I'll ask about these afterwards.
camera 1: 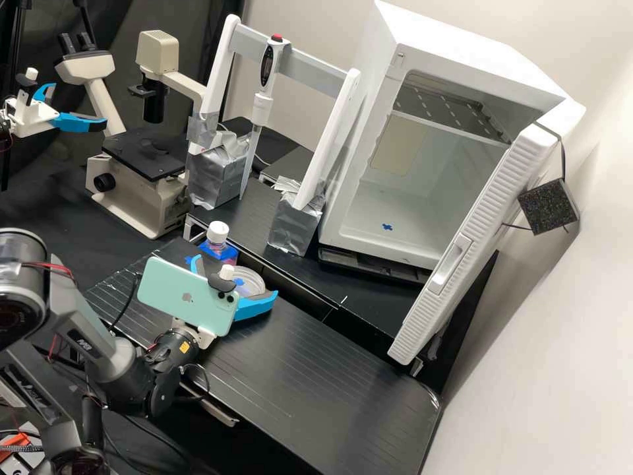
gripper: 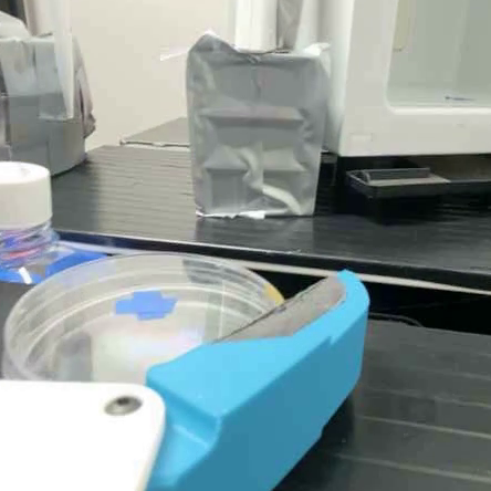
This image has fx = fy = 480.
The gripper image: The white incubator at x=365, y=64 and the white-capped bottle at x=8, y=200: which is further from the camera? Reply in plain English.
The white incubator is deeper.

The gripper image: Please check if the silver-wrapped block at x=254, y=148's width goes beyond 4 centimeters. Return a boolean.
True

